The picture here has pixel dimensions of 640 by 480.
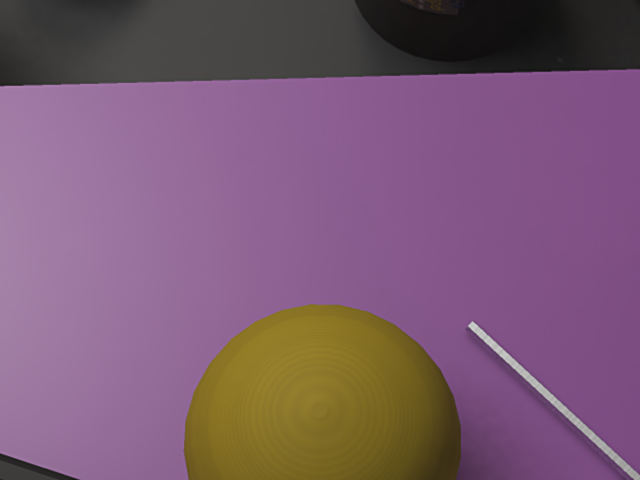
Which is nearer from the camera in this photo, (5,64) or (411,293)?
(411,293)

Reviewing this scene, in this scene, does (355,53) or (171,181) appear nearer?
(171,181)

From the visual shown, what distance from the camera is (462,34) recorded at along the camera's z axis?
2.071 ft

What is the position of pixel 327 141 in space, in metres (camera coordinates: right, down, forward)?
(0.002, -0.024, 0.364)

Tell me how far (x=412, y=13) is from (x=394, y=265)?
28.8 cm

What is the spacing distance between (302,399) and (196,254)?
80 millimetres

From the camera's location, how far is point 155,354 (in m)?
0.347

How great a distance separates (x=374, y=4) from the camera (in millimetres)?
639

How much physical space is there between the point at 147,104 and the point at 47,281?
0.050 meters

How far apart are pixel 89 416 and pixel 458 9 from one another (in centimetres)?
31.8

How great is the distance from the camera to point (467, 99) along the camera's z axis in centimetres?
36.7

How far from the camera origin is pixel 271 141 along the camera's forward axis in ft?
1.195

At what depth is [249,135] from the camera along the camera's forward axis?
14.36 inches

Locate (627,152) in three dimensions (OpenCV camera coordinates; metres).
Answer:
(0.073, -0.021, 0.361)

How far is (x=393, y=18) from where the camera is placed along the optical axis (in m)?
0.635

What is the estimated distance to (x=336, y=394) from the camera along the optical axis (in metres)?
0.285

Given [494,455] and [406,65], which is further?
[406,65]
